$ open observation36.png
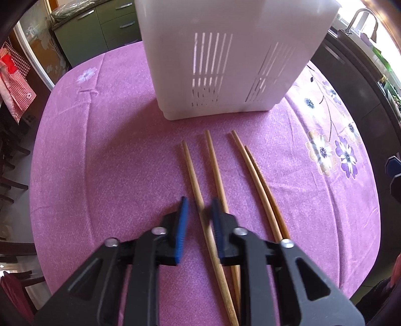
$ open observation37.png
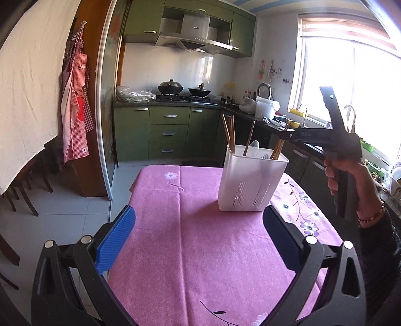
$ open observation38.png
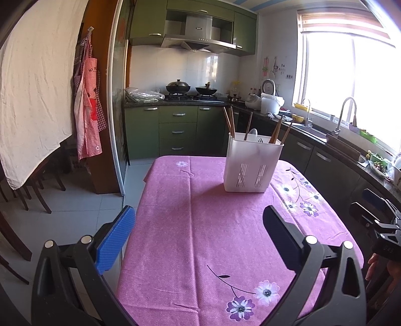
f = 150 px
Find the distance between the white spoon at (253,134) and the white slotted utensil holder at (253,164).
8.5 centimetres.

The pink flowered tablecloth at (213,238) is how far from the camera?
29.0 centimetres.

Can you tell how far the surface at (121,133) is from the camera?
150.8 centimetres.

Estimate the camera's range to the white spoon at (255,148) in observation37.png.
34.7 centimetres.

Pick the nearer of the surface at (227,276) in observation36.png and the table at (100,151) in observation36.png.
The surface at (227,276) in observation36.png.

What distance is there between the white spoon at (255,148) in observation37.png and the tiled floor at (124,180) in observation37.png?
153.6 centimetres.

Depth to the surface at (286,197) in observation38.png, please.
41.5 centimetres.

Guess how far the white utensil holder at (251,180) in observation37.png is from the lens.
32.4 centimetres.

